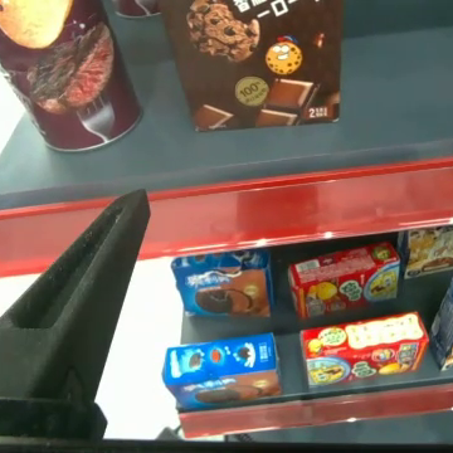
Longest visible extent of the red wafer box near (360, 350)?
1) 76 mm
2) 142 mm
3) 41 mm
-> 2) 142 mm
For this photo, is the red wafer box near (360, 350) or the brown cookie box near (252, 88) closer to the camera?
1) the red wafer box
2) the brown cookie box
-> 2) the brown cookie box
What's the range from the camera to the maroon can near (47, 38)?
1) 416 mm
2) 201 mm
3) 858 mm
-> 2) 201 mm
